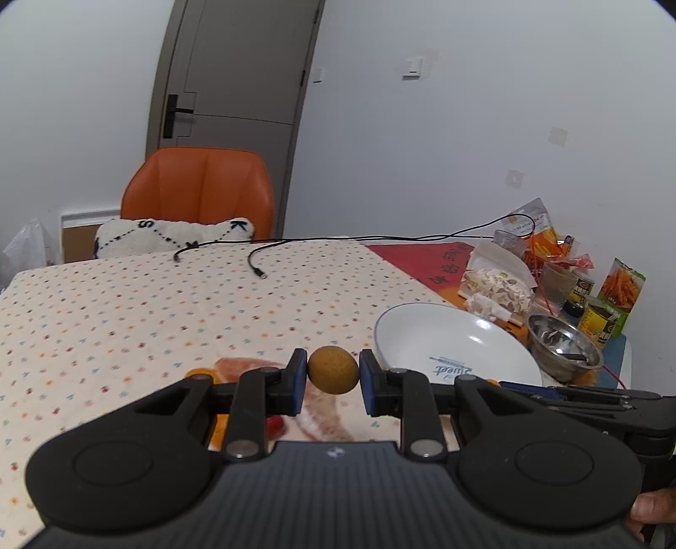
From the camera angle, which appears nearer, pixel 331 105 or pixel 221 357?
pixel 221 357

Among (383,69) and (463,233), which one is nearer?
(463,233)

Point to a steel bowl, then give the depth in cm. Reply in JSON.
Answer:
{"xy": [564, 346], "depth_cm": 39.3}

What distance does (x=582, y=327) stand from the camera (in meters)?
0.430

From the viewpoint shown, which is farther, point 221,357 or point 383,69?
point 383,69

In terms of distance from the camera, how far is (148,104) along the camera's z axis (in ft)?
3.878

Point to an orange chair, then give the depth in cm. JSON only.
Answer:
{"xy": [199, 190], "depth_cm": 87.4}

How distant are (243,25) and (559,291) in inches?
72.63

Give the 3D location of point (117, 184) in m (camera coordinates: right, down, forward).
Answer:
(-1.125, -0.502, 1.272)

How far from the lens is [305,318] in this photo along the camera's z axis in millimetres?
394

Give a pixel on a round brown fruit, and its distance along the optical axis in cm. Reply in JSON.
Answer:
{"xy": [333, 370], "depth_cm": 14.1}

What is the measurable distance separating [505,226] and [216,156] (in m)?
0.895

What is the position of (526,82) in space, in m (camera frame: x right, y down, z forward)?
(0.591, -0.618, 0.693)

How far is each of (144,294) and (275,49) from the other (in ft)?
5.557

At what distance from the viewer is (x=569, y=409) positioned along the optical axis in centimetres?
12.1

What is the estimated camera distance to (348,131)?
1.391 metres

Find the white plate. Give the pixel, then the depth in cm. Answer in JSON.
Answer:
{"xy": [423, 334], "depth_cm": 38.1}

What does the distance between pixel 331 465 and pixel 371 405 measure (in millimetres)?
52

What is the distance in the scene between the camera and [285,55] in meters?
1.455

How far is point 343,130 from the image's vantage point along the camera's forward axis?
1411 millimetres

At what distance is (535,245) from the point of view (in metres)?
0.716
